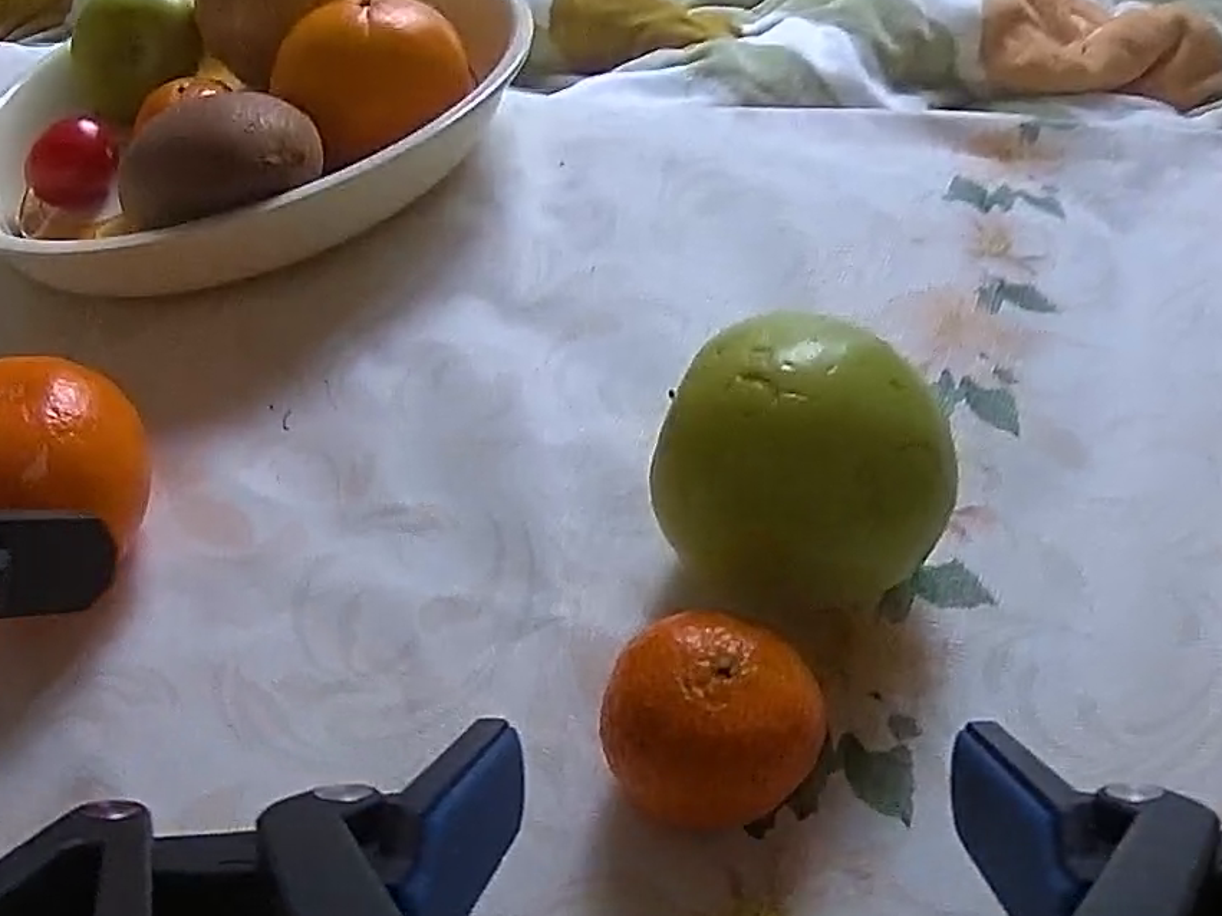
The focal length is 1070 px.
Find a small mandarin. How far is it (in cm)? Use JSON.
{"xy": [712, 720], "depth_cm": 16.0}
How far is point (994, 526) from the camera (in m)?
0.217
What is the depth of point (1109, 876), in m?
0.079
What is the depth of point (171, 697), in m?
0.186
